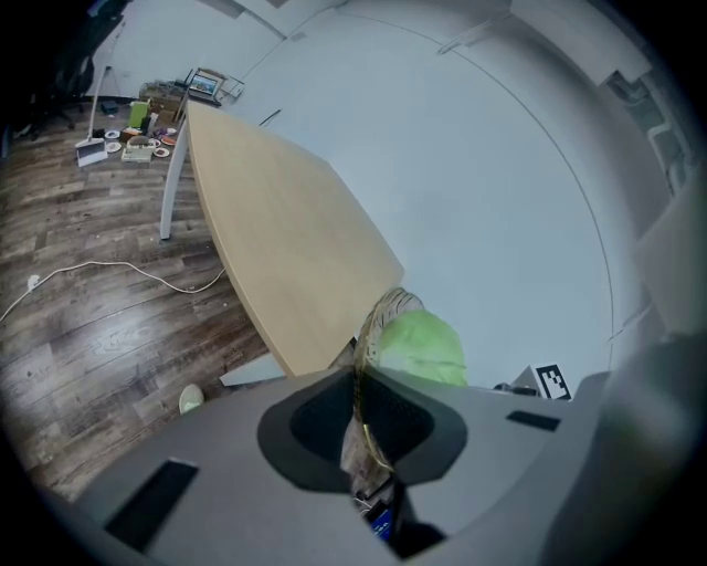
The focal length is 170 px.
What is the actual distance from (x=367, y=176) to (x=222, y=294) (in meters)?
1.16

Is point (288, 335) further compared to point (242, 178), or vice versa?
point (242, 178)

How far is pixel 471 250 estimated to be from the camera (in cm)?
87.2

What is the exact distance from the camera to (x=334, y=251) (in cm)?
49.9

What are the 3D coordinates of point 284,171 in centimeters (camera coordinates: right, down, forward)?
(-25.3, -40.1, 51.2)

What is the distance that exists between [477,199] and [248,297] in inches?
45.77

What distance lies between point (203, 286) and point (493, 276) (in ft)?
5.47

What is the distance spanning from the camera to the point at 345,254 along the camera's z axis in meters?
0.54

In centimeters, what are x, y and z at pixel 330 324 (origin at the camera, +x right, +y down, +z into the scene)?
(-4.9, 8.6, 33.5)

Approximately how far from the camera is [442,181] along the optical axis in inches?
33.16

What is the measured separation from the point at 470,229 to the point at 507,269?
13.45 inches

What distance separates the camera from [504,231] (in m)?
0.77

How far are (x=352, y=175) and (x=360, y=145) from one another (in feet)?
0.75

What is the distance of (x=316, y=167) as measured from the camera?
81.5 cm

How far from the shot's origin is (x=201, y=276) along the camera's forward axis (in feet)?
2.39

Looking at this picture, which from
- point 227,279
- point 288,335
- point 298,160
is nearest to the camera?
point 288,335

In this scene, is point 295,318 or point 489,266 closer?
point 295,318

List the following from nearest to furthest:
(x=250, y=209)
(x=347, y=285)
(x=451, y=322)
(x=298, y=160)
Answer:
(x=250, y=209) < (x=347, y=285) < (x=298, y=160) < (x=451, y=322)

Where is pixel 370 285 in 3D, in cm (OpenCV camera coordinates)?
(5.6, 1.0, 57.3)

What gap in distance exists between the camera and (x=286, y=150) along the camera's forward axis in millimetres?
628

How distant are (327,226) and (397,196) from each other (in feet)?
2.15

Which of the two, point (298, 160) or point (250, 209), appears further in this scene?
point (298, 160)

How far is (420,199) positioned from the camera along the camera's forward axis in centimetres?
92.1
